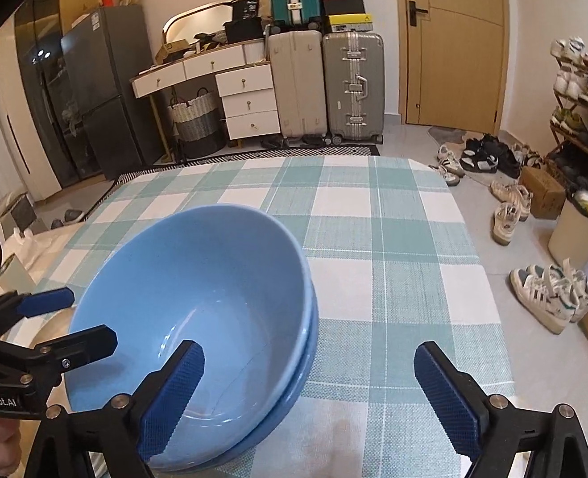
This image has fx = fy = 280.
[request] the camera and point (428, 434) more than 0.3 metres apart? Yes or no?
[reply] No.
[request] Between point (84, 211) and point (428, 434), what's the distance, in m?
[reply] 2.60 metres.
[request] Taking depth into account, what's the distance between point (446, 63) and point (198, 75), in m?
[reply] 2.03 metres.
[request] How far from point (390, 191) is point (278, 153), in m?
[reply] 1.49 metres.
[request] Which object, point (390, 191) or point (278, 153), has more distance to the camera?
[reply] Point (278, 153).
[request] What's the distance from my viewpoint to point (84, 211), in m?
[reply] 1.85 metres.
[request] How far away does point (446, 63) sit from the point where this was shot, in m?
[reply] 1.78 metres.
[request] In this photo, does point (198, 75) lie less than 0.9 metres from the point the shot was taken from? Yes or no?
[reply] No.
